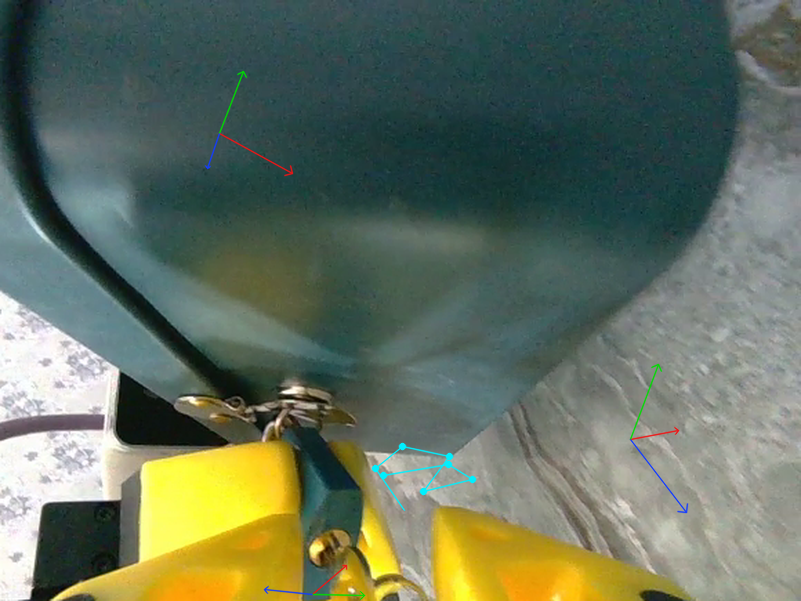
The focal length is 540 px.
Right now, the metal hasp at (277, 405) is 3 cm from the gripper tips.
